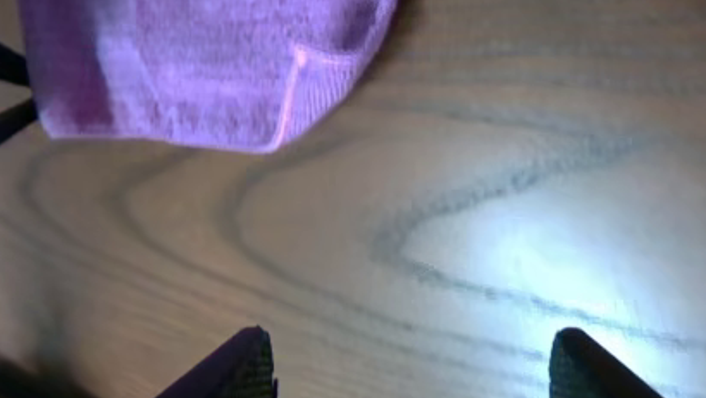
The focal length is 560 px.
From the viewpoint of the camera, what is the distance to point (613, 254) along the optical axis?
172 millimetres

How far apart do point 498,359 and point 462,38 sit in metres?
0.118

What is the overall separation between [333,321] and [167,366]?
0.148 meters

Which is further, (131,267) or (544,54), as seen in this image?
(131,267)

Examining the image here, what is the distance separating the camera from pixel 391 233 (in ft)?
0.733

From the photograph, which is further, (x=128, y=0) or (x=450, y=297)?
(x=128, y=0)

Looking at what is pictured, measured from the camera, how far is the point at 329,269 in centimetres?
25.0

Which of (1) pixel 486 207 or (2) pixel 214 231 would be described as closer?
(1) pixel 486 207

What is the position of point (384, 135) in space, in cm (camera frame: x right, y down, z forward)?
(1.3, -2.4, 21.3)

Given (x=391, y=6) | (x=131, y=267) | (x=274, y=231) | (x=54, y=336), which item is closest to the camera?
(x=391, y=6)

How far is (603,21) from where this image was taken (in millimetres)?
155

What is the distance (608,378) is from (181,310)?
11.30 inches

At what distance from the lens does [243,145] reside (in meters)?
0.255

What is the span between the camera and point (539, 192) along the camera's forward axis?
0.181 metres

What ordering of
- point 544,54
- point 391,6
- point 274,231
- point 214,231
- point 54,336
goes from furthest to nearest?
point 54,336
point 214,231
point 274,231
point 391,6
point 544,54

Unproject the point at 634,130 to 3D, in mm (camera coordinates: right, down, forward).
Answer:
(84, -20, 158)

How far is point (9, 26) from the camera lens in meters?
0.365

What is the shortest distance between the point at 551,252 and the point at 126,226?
0.830ft

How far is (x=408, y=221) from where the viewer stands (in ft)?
0.710

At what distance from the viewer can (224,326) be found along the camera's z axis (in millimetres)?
308

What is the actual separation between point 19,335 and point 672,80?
50.7 centimetres

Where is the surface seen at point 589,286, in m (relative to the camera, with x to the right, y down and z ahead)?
(0.078, 0.029, 0.179)

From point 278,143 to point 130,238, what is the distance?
14.6 cm
